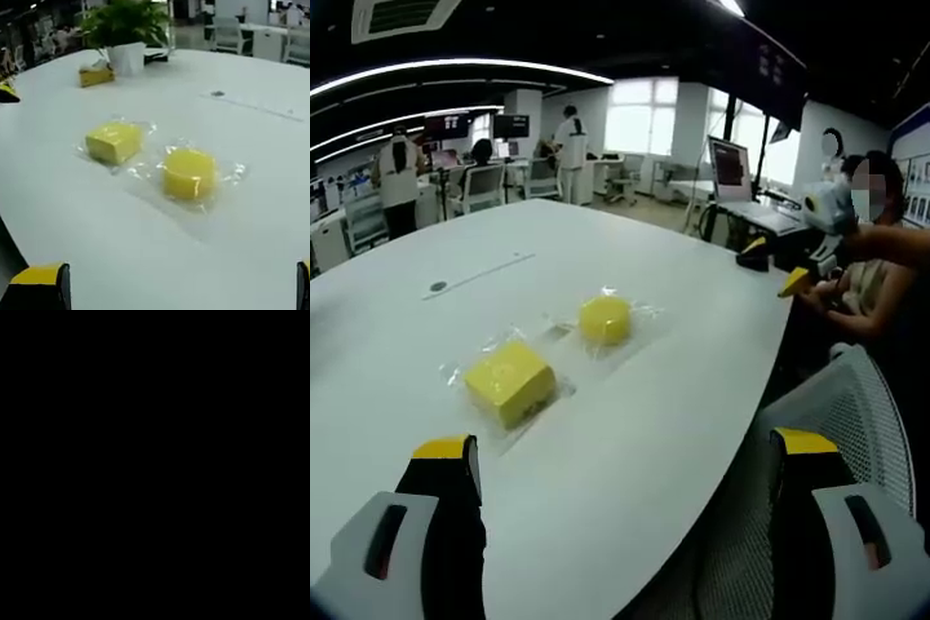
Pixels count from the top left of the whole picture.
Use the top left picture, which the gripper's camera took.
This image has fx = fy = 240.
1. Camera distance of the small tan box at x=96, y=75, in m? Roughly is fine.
0.80 metres
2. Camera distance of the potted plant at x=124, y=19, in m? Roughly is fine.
0.73 metres
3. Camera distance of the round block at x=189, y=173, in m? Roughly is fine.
0.31 metres
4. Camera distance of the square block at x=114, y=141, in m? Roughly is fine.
0.38 metres
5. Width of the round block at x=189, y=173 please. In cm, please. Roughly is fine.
7 centimetres
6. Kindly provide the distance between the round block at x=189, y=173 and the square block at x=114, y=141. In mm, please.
152 millimetres
